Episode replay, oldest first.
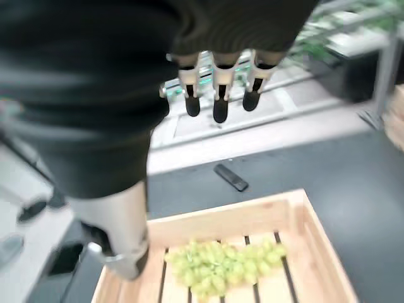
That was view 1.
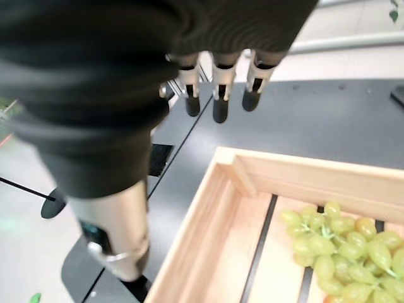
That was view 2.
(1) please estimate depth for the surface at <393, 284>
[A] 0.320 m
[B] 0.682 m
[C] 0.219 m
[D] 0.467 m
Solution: C
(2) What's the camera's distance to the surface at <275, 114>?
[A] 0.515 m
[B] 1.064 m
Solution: A
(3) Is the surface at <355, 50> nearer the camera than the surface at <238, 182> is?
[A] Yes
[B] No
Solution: B
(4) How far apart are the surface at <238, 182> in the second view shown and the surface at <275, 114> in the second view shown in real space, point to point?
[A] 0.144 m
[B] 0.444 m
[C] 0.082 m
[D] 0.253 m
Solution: D
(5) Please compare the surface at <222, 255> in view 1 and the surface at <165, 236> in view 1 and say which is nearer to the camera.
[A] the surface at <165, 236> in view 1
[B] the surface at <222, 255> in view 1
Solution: B
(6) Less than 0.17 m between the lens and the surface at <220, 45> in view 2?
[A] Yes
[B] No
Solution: A
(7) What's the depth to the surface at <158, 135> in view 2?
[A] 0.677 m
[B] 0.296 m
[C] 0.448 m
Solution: A
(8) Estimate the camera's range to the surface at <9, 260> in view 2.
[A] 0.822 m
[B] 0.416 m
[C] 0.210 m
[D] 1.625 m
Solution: D
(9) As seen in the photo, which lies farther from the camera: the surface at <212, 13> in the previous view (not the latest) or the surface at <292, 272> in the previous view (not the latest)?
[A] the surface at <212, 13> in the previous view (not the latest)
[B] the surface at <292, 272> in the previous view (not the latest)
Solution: B
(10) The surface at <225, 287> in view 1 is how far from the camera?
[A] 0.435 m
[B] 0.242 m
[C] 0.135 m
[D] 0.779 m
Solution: A
